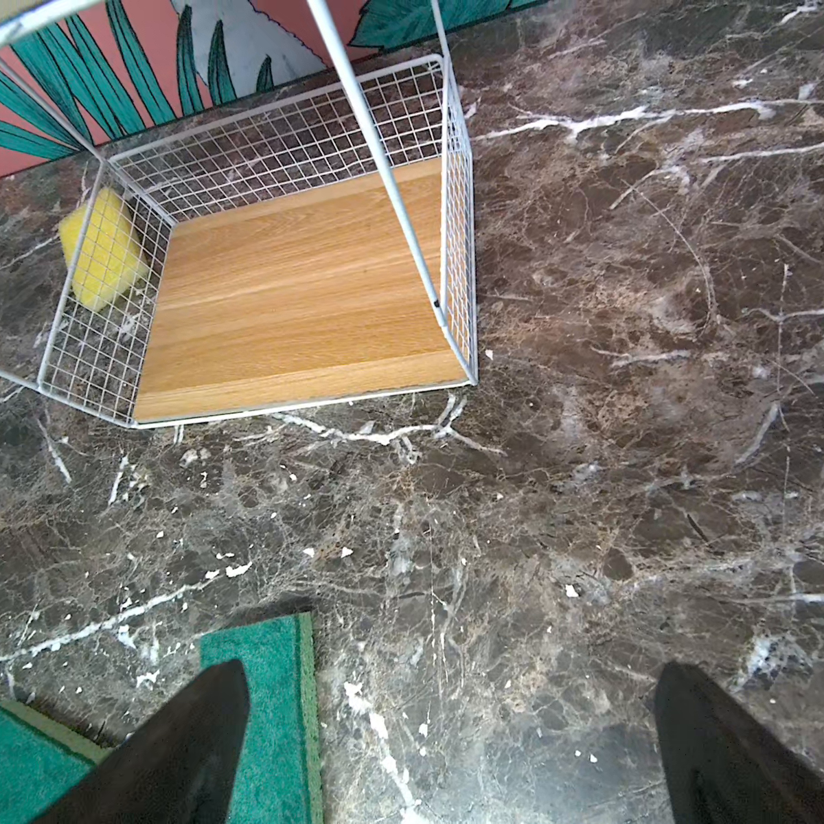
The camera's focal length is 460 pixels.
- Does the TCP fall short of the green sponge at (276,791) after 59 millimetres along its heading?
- Yes.
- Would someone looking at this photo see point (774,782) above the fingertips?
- No.
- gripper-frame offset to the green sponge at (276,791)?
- Left 0.099 metres, down 0.208 metres, forward 0.087 metres.
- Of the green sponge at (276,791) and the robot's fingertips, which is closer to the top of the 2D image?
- The robot's fingertips.
